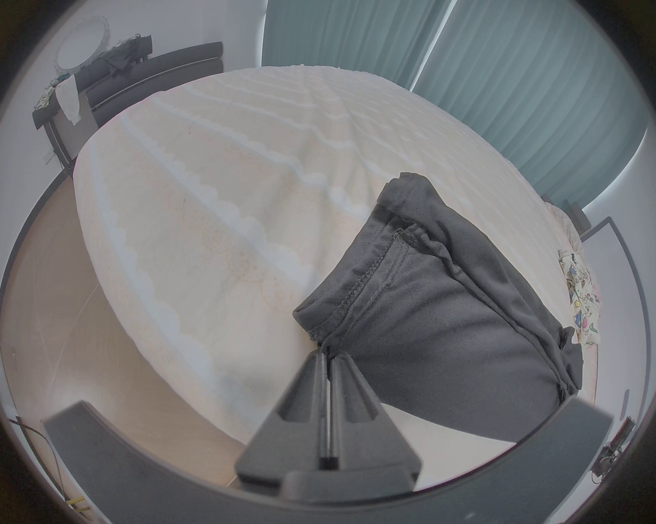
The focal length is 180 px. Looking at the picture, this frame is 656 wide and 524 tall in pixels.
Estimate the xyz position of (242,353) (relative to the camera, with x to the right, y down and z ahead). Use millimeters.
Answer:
(-46, 49, 84)

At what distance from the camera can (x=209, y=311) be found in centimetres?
8.9

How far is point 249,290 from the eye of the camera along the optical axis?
0.099 meters

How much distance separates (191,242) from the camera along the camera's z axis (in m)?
0.103

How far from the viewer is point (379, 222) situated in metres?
0.130

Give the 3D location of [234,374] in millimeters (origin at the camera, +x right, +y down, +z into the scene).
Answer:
(-49, 60, 78)

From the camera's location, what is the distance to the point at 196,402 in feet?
0.215

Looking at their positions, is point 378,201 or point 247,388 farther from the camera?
point 378,201

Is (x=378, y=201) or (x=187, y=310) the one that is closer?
(x=187, y=310)

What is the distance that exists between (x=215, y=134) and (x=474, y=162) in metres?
0.545

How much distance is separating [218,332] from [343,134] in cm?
25.3

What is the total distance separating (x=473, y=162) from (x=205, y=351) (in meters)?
0.581

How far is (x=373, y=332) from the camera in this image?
9.9 cm

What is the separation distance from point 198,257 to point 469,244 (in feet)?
0.691

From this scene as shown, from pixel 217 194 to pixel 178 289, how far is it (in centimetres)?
8.0

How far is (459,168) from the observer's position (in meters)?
0.267

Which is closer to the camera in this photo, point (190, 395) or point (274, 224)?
point (190, 395)

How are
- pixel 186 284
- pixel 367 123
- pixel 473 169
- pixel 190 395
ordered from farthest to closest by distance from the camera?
1. pixel 473 169
2. pixel 367 123
3. pixel 186 284
4. pixel 190 395

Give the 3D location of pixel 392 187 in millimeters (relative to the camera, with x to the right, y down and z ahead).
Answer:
(53, -61, 133)

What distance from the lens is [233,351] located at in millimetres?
83

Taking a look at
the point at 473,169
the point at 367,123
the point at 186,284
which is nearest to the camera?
the point at 186,284

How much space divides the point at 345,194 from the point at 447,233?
9.4cm

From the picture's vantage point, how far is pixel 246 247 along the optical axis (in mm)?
110
